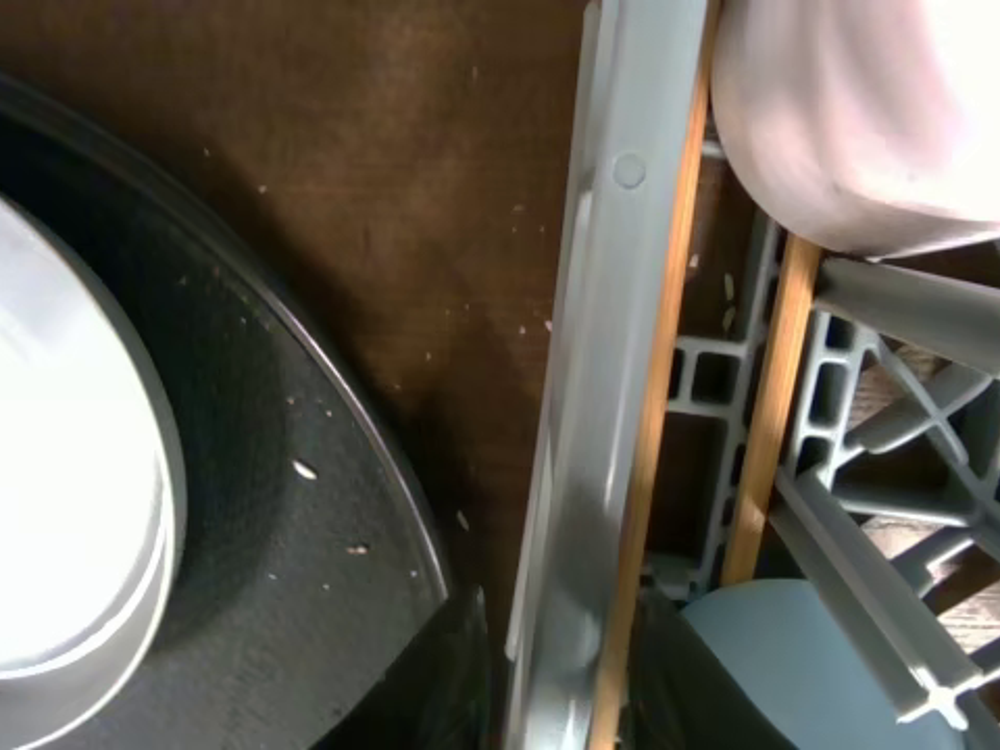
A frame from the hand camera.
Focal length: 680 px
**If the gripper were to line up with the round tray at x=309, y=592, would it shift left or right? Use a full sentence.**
To reach the round tray at x=309, y=592, the hand has to go left.

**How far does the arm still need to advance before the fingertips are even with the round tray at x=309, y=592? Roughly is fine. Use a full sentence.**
Measured along the approach axis, the fingertips are short of the round tray at x=309, y=592 by 0.08 meters.

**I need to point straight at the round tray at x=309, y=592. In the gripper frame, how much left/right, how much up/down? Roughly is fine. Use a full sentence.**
The alignment correction needed for the round tray at x=309, y=592 in the gripper's frame is 0.07 meters to the left and 0.07 meters down.

